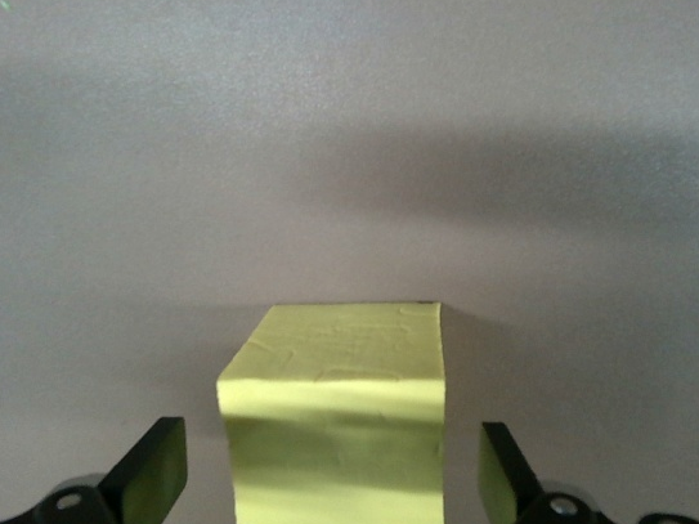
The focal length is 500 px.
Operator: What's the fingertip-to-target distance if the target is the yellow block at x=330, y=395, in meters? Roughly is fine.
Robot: Roughly 0.04 m.
